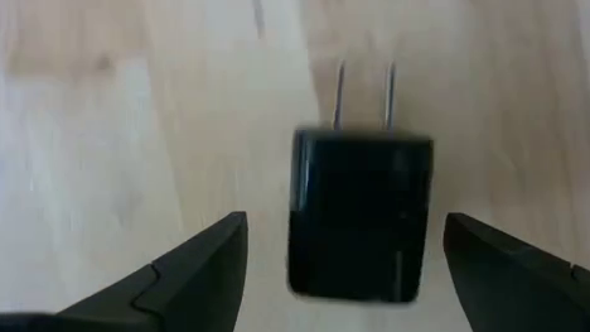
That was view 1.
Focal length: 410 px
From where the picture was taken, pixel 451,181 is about 13 centimeters away.
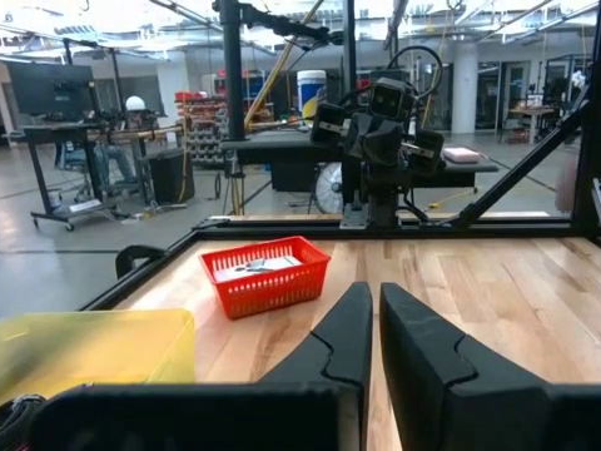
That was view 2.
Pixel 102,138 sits 381 centimeters from the camera.
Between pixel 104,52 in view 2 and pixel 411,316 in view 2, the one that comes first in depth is pixel 411,316 in view 2.
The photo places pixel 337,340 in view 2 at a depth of 7 centimeters.
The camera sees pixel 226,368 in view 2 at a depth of 44 centimeters.
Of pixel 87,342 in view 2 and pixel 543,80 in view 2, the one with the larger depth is pixel 543,80 in view 2.
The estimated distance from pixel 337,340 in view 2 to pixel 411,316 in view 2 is 2 centimeters.
